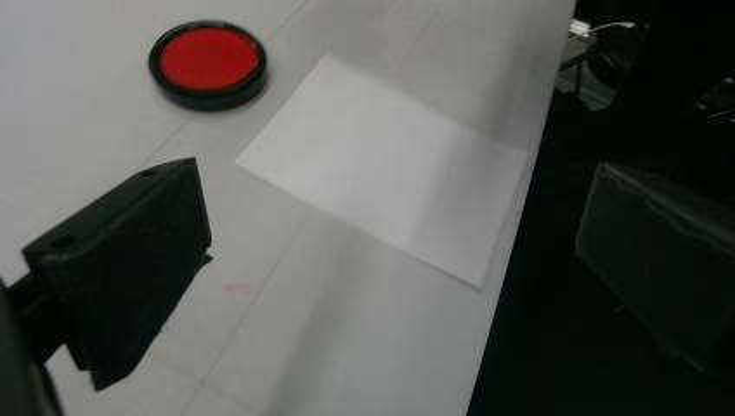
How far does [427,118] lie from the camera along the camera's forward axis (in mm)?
248

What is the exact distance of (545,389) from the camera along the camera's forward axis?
19.0cm

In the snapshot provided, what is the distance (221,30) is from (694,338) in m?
0.27

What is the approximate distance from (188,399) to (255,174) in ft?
0.37

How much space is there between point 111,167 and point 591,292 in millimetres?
271

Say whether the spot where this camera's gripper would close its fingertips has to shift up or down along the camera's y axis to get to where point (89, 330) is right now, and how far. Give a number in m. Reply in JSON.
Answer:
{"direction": "down", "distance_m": 0.022}

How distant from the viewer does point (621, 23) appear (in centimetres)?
76.8

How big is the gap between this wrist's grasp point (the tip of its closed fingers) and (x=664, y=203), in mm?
64

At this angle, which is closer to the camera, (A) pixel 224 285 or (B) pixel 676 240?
(B) pixel 676 240

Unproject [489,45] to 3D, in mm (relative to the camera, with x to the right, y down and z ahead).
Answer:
(96, -128, 294)

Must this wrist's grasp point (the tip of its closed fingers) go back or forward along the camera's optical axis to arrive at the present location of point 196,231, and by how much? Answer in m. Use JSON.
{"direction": "back", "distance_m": 0.030}

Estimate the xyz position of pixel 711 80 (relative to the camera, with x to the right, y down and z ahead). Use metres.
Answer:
(0.343, -0.128, 0.374)

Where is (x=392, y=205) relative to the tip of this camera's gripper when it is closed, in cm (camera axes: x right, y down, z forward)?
(0.9, 0.3, 10.4)

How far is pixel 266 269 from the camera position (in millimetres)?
183

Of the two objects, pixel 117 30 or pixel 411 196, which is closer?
pixel 411 196

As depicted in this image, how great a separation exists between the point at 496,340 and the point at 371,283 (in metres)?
0.07

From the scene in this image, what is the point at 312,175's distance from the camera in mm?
213

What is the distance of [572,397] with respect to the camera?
186 mm

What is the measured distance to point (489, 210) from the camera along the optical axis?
8.62 inches

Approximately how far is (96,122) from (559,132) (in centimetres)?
31.2

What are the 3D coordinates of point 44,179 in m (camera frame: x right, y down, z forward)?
(-0.164, -0.015, 0.190)

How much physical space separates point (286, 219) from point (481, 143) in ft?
0.44

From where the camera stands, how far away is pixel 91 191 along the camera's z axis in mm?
189

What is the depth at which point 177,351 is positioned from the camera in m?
0.16

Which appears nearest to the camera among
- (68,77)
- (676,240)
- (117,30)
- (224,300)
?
(676,240)

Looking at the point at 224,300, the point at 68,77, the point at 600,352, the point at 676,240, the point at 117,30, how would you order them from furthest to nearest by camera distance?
the point at 117,30
the point at 68,77
the point at 600,352
the point at 224,300
the point at 676,240

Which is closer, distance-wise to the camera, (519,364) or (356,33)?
(519,364)
